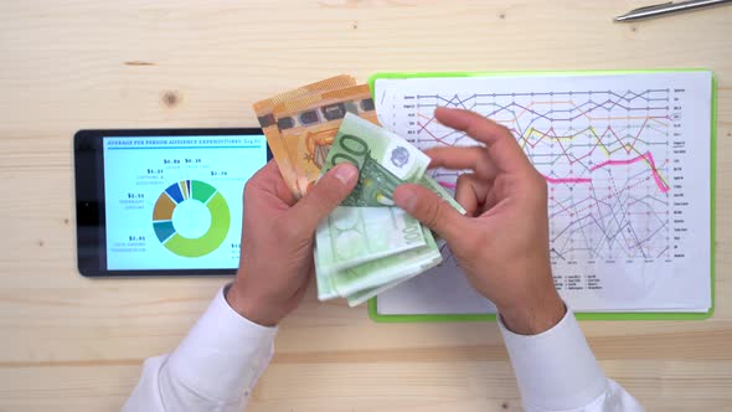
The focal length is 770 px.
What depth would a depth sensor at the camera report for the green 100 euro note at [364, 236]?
About 59.3 cm
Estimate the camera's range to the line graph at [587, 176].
About 67.7 cm
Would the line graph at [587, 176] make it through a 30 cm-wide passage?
Yes
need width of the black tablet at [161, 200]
About 13.3 cm
